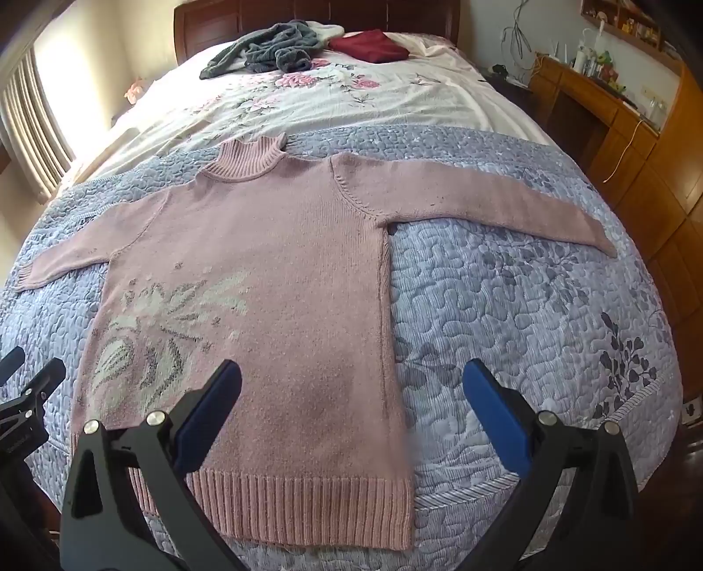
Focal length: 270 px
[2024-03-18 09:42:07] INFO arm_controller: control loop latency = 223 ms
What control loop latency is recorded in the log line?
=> The recorded control loop latency is 223 ms.
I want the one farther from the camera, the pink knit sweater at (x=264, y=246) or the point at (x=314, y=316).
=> the pink knit sweater at (x=264, y=246)
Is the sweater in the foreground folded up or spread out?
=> Spread out
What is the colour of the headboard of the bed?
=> The headboard is dark brown.
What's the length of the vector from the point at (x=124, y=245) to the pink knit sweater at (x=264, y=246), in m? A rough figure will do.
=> 0.28 metres
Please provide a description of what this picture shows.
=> A knitted sweater with a leafy pattern lies on a quilted bed cover in a bedroom, with the dark jaws of robotic grippers visible in the foreground and other garments near the headboard.
